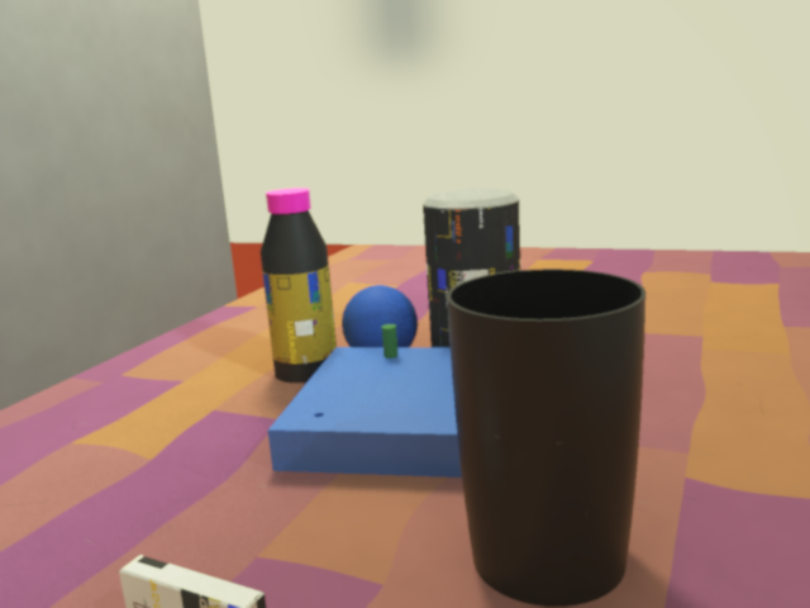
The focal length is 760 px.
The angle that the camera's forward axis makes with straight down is 74°.
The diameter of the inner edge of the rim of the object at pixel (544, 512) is 71 mm.
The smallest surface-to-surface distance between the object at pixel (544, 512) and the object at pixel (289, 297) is 216 mm.
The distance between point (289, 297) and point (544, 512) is 285 mm.
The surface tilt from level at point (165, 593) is 89°.
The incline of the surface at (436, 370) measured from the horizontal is 0°.
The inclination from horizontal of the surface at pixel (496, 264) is 90°.
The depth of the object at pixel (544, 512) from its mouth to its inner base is 114 mm.
